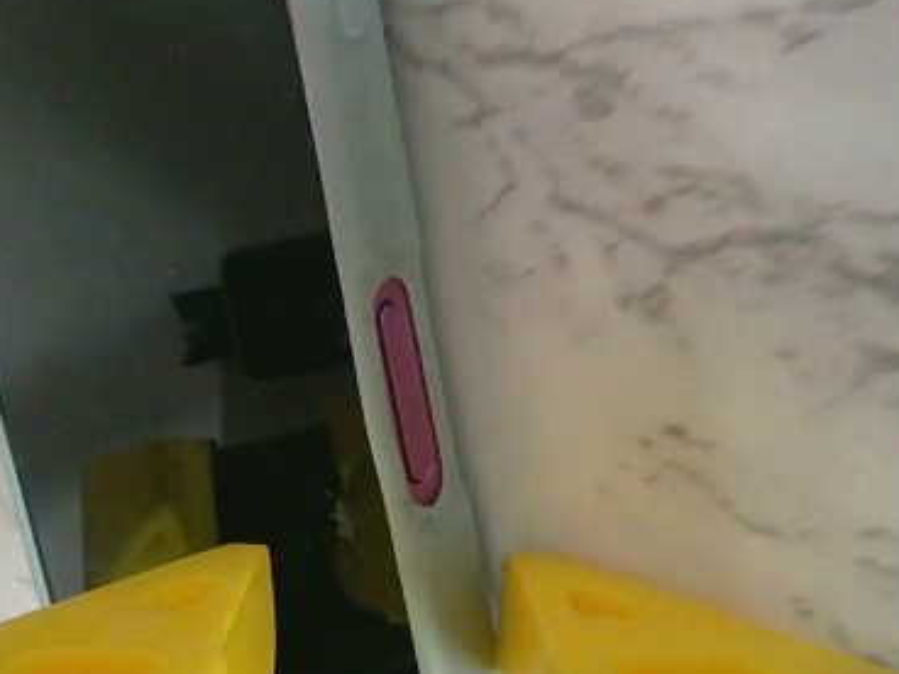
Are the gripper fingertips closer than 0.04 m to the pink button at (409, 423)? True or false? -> True
